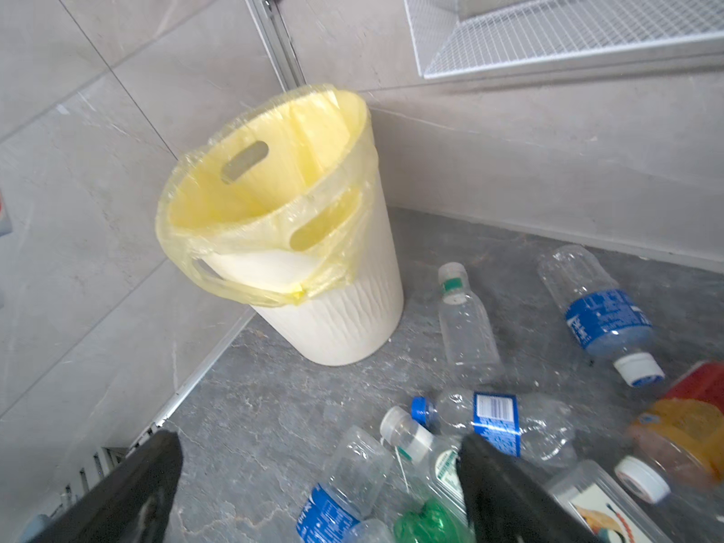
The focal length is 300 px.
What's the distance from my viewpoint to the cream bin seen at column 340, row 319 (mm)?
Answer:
393
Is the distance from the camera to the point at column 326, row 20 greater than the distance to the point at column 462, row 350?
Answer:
yes
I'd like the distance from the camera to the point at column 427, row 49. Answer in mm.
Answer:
354
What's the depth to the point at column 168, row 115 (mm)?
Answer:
462
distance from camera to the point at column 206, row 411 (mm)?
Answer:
501
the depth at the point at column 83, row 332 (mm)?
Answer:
443
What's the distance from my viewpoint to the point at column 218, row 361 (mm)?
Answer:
564
